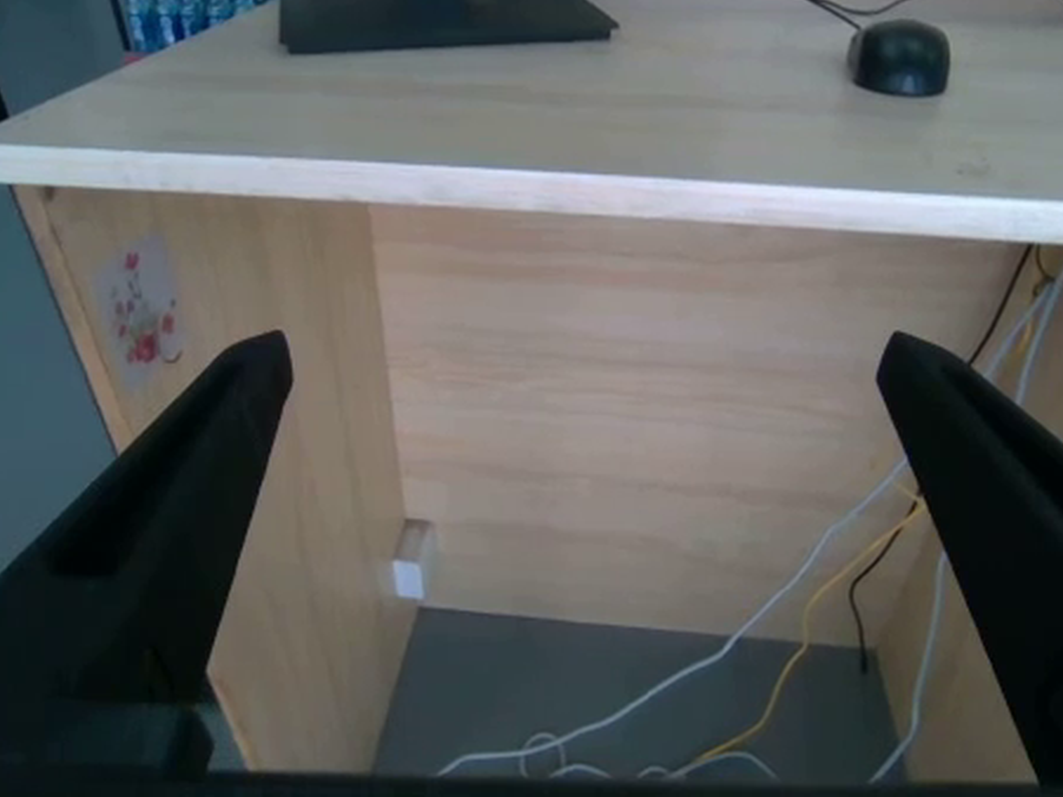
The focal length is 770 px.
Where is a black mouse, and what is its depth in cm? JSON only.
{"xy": [899, 50], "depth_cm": 41.8}
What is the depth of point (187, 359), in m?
0.526
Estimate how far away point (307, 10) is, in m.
0.534
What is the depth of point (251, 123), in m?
0.380
